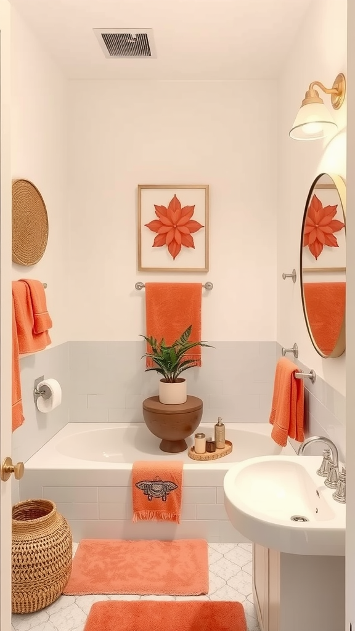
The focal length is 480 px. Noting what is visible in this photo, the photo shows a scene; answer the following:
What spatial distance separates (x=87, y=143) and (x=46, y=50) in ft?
2.00

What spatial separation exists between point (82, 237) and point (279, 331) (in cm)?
148

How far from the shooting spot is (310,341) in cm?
234

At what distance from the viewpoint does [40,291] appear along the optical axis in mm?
2486

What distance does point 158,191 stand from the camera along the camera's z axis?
325 cm

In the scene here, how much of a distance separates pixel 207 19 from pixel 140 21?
34cm

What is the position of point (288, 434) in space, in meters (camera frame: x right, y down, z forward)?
(0.57, 0.61, 2.46)

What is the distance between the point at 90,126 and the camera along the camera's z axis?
3248mm

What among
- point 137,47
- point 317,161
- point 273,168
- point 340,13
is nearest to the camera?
point 340,13

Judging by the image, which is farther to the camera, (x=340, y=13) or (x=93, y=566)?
(x=93, y=566)

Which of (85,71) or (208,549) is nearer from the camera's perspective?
(208,549)

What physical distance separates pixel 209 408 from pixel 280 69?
2.27 metres

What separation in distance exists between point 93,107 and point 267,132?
3.90ft

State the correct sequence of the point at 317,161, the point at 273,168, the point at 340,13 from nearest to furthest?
the point at 340,13 < the point at 317,161 < the point at 273,168

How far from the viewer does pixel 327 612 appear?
4.72 feet

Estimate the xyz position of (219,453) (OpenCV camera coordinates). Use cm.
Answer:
(25, 85, 293)

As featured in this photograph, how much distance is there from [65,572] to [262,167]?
2.64 metres

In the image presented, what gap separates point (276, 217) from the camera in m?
3.25

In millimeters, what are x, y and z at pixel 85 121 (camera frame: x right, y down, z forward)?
(-625, -1314, 3248)

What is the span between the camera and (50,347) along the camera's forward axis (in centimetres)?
291

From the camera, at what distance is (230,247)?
3.28m

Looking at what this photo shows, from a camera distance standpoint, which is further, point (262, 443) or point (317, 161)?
point (262, 443)

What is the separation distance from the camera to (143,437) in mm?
3271
